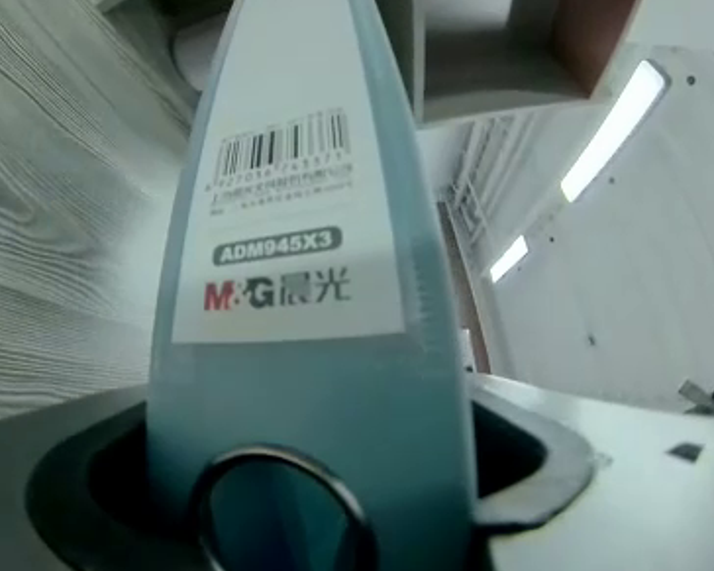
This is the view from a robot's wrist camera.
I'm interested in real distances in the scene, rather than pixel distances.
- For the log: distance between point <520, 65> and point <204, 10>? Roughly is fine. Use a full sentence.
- The vector from point <520, 65> to point <204, 10> has a length of 18 inches.
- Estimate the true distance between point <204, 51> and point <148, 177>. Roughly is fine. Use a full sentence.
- The direct distance between point <204, 51> and point <148, 177> works out to 7 inches.
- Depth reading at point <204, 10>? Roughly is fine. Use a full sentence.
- The estimated depth of point <204, 10> from the camera is 9 inches.
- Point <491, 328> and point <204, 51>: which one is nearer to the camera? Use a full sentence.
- For point <491, 328> versus point <204, 51>, closer to the camera is point <204, 51>.
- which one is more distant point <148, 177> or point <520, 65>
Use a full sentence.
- Comparing point <148, 177> with point <520, 65>, the object at greater depth is point <520, 65>.
